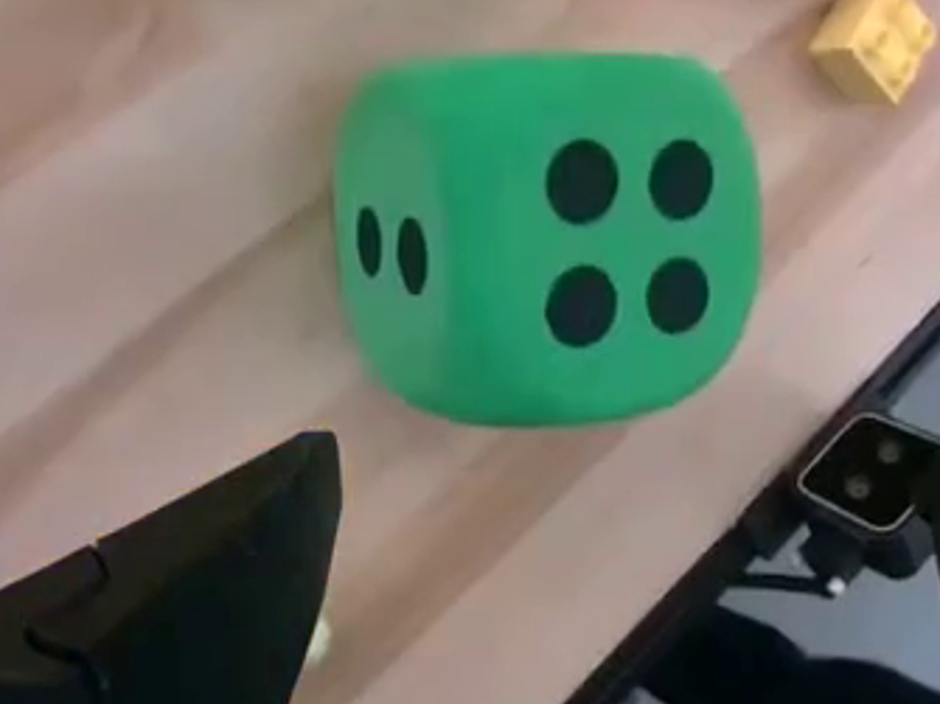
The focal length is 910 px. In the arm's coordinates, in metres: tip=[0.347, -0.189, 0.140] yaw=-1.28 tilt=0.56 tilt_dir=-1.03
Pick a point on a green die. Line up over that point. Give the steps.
Green die: at (548, 217)
Spot straight below the gripper: (286, 275)
Offset right in the picture ≈ 0.031 m
Offset up in the picture ≈ 0.021 m
Picture right, in the arm's axes = (cos(yaw), sin(yaw)) = (cos(-1.28), sin(-1.28)) = (0.287, -0.958)
Picture up, in the arm's axes = (-sin(yaw), cos(yaw)) = (0.958, 0.287)
Move = offset right · picture right + offset up · picture up = 0.031 · (0.287, -0.958) + 0.021 · (0.958, 0.287) = (0.029, -0.024) m
Target = tip + move = (0.347, -0.189) + (0.029, -0.024) = (0.376, -0.213) m
Length of the move = √(0.029² + (-0.024)²) = 0.038 m
Lined up already (within 0.02 m)? 0.038 ≥ 0.02, so no
